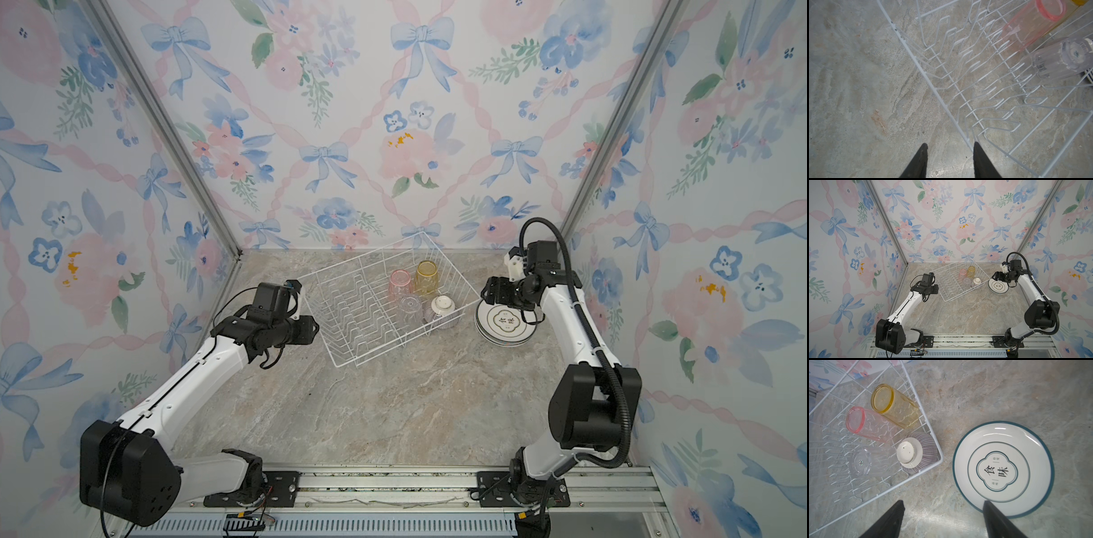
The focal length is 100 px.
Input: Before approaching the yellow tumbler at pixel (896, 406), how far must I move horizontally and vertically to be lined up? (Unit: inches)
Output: left by 4.0 in and up by 2.6 in
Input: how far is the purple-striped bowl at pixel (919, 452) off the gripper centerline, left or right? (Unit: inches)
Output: left by 2.1 in
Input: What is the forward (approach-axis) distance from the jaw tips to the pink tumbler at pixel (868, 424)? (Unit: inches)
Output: 7.3 in
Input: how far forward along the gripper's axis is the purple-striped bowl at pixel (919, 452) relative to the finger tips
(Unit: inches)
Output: 5.5 in
